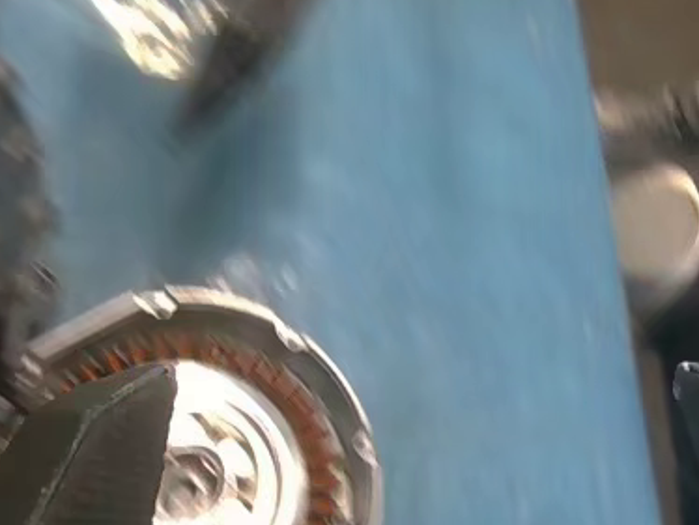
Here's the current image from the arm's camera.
<question>what depth is point [285, 152] at
I need it in centimeters. Number only.</question>
<answer>25</answer>
<question>what depth is point [165, 320] at
I need it in centimeters. Number only.</question>
<answer>18</answer>
<question>So how far is point [410, 290] from point [165, 320], in centimeters? Number only.</question>
<answer>9</answer>
